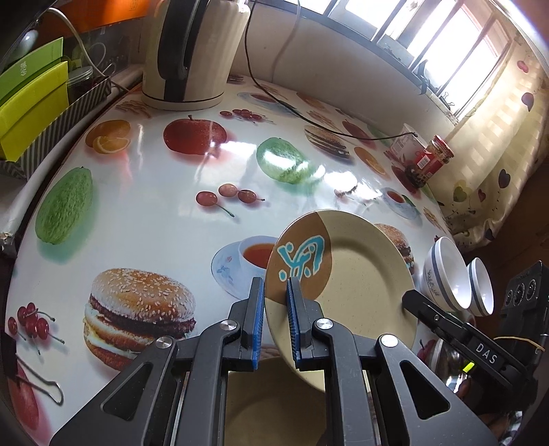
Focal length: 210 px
(1) How far is the surface at [150, 267] located from the surface at [395, 145]?
Options: 23.1 inches | 39.8 inches
Solution: 23.1 inches
(2) which one closer to camera, the surface at [386, 192] or the surface at [405, 286]?
Options: the surface at [386, 192] | the surface at [405, 286]
Solution: the surface at [405, 286]
(3) Which of the surface at [398, 321] and the surface at [261, 102] is at the greater distance from the camera?
Options: the surface at [261, 102] | the surface at [398, 321]
Solution: the surface at [261, 102]
(4) As seen in the photo, which lies farther from the camera: the surface at [395, 145] or the surface at [375, 252]?
Options: the surface at [395, 145] | the surface at [375, 252]
Solution: the surface at [395, 145]
(5) what is distance of the surface at [150, 267] to the camera
Options: 3.5 inches | 5.7 inches
Solution: 5.7 inches
(6) Next, the distance between the surface at [261, 102] and the surface at [375, 252].
Options: 7.3 inches | 4.1 inches | 13.0 inches
Solution: 13.0 inches
